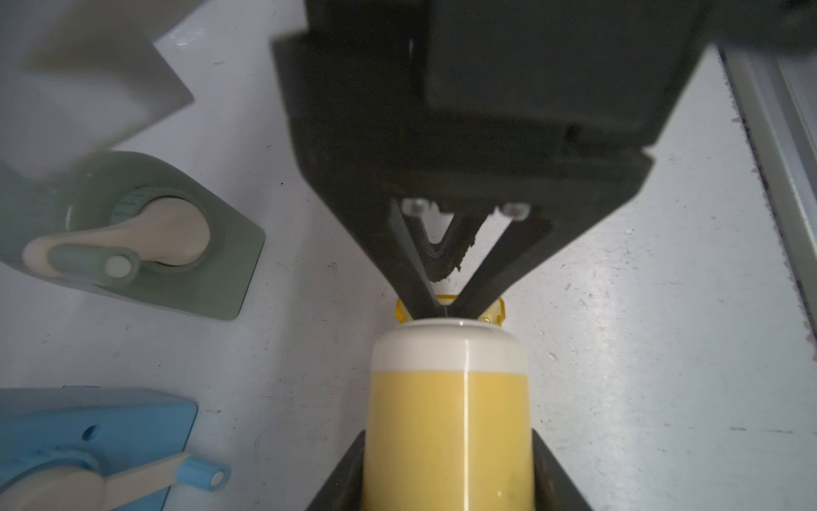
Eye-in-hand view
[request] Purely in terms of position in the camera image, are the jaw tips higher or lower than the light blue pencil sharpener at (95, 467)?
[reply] higher
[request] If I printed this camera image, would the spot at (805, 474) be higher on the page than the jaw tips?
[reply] no
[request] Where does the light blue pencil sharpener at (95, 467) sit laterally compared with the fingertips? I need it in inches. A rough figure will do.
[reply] left 5
